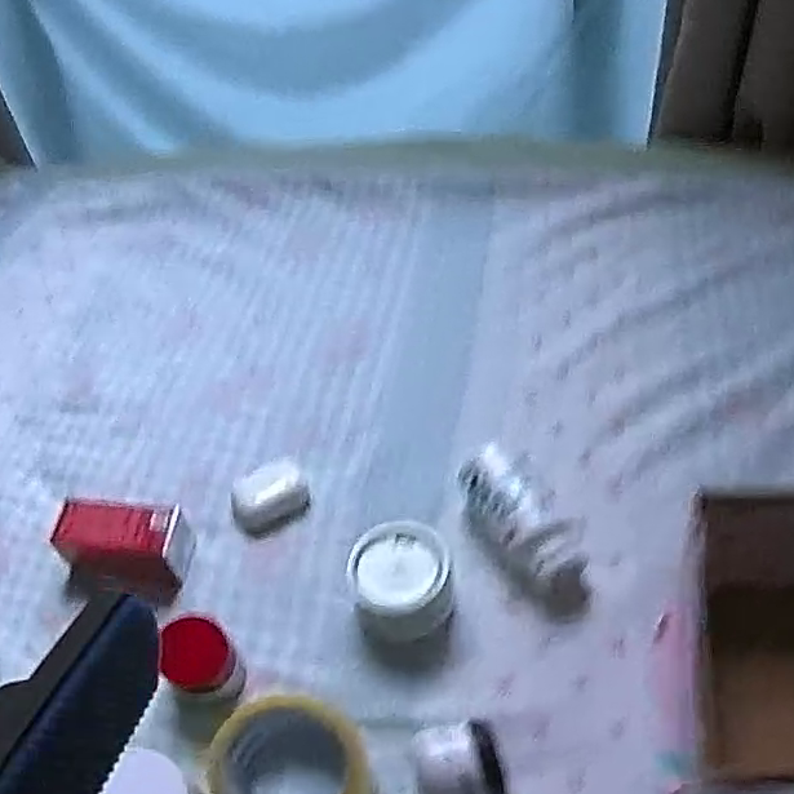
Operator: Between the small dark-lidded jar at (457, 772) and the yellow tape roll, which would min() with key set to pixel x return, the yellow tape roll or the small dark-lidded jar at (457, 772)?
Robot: The yellow tape roll
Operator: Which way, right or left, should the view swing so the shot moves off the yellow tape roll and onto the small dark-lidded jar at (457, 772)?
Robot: Right
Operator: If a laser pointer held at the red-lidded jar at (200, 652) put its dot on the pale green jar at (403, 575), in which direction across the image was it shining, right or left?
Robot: Right
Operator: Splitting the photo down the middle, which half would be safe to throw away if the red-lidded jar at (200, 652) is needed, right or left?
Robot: Right
